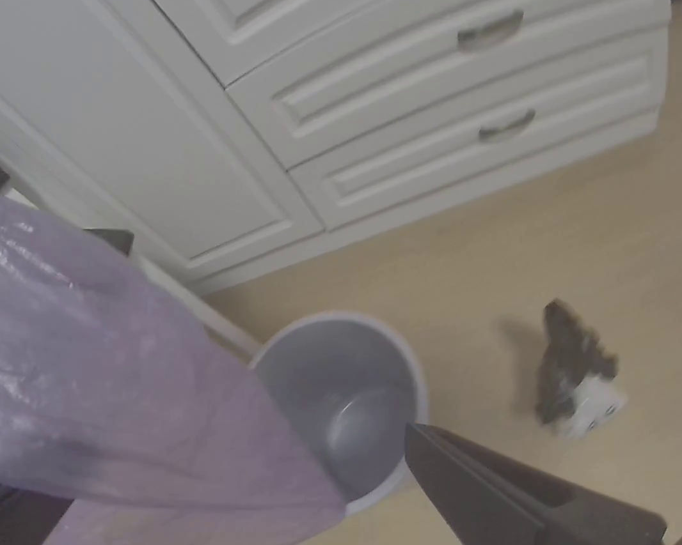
Are the camera and the surface at (x=501, y=131) separated by more than 1 m? Reply YES or NO.
Answer:
NO.
Which one is more in the foreground, the surface at (x=34, y=164) or the surface at (x=233, y=251)?
Answer:
The surface at (x=34, y=164).
What's the camera depth reading for the surface at (x=93, y=75)? In m, please.
Answer:
0.368 m.
I want to know how far the surface at (x=286, y=365) is from the camera. In m, please.
Answer:
0.436 m.
Taking depth into account, what's the distance between the surface at (x=233, y=251) and the surface at (x=93, y=75)? In m, please.
Answer:
0.472 m.
Need depth of the surface at (x=258, y=35) from the camera. In m, please.
Answer:
0.392 m.
I'd like to know the distance between the surface at (x=273, y=100) and the surface at (x=258, y=35). In m, please.
Answer:
0.103 m.
